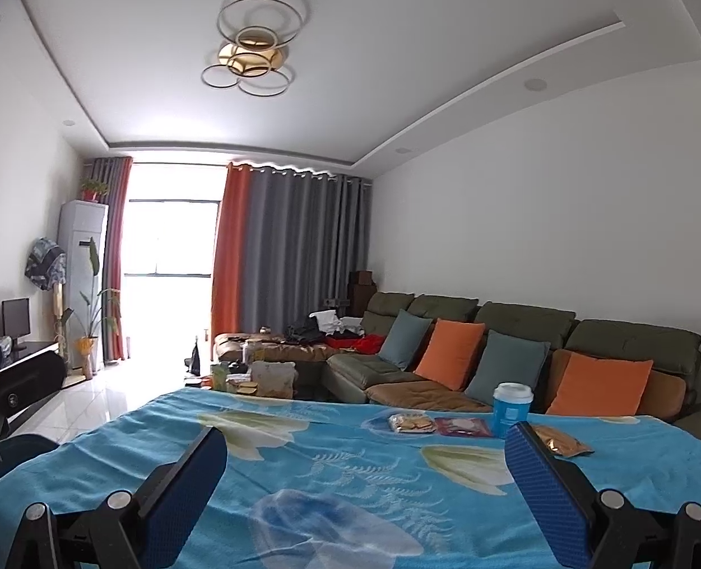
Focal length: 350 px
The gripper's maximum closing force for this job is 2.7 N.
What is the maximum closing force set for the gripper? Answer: 2.7 N
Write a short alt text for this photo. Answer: A robot gripper faces a cloth-covered table in a tidy-walled living room.
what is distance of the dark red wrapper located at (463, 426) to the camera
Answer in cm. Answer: Approximately 47.2 cm
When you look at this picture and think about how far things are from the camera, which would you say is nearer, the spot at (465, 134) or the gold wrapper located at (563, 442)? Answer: The gold wrapper located at (563, 442)
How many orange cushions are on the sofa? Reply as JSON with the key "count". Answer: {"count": 2}
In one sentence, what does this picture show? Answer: A bright living room with a long sofa and curtained window, seen past two gripper fingers over a table covered with a blue floral cloth that holds a few snack packets and a cup.
